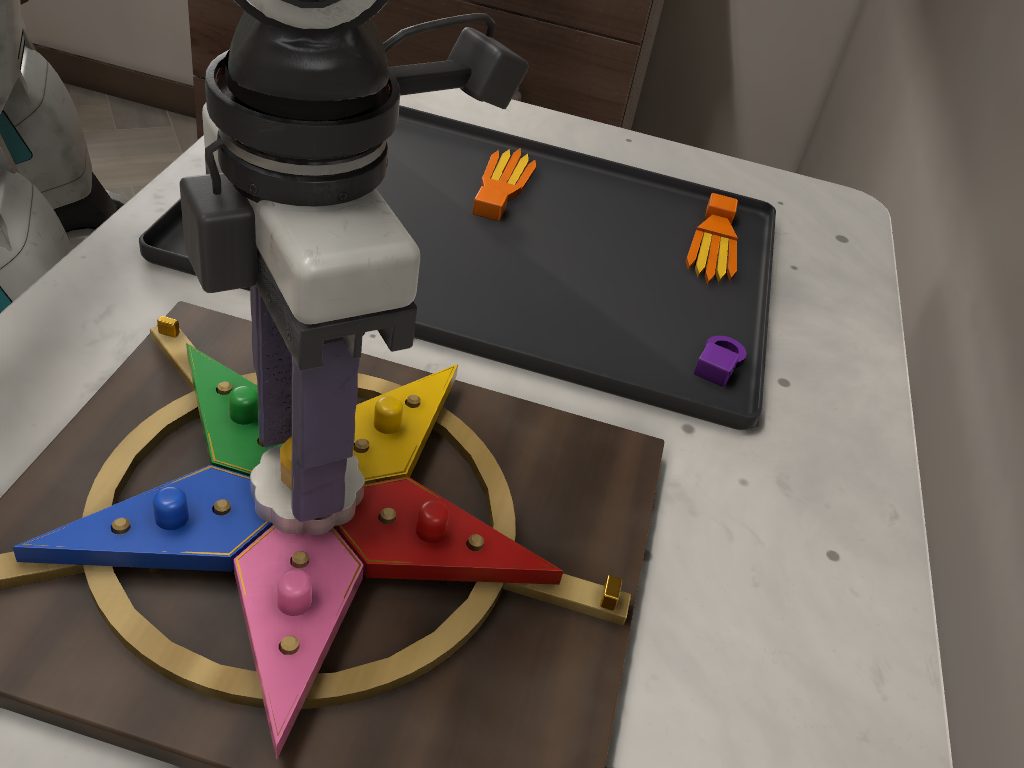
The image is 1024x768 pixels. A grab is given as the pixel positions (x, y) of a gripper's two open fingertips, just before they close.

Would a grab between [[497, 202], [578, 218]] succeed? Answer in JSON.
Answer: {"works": false, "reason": "finger_hits_object"}

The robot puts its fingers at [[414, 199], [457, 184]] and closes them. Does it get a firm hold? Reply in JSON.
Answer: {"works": false, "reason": "misses"}

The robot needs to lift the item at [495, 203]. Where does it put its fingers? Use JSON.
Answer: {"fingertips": [[463, 201], [516, 216]]}

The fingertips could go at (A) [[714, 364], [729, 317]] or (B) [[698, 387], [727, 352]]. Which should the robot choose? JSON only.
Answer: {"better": "B", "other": "finger_hits_object"}

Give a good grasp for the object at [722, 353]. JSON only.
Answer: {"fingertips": [[684, 356], [745, 382]]}

